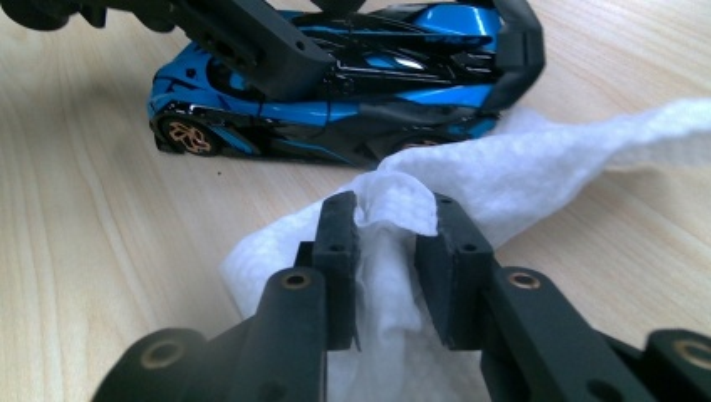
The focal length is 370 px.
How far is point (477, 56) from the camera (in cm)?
11.7
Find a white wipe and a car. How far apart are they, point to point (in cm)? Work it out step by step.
White wipe: pixel (513, 173), depth ≈ 8.5 cm
Car: pixel (438, 64), depth ≈ 11.8 cm
Offset across the image ≈ 3.9 cm
Depth offset = 11.8 - 8.5 = 3.3 cm
Total distance = √(offset across the image² + depth offset²) = √(3.9² + 3.3²) = 5.1 cm
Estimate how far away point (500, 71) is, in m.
0.11
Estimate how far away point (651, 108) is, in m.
0.13
